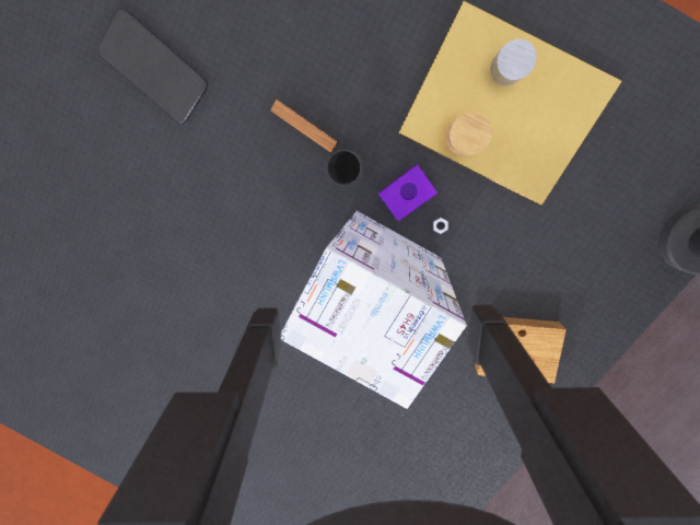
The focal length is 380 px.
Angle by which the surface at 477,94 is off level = 0 degrees
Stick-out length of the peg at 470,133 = 2 inches
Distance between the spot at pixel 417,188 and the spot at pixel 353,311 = 9 inches
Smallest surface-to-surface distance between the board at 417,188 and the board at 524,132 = 1 inch
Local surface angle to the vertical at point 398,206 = 90 degrees
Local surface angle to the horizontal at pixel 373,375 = 0 degrees
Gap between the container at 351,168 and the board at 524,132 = 2 inches
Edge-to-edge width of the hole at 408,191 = 1 inch
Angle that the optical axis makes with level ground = 73 degrees
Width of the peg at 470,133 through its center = 2 inches
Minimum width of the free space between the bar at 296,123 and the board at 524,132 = 3 inches
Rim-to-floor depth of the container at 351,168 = 2 inches
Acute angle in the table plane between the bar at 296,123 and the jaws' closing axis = 35 degrees
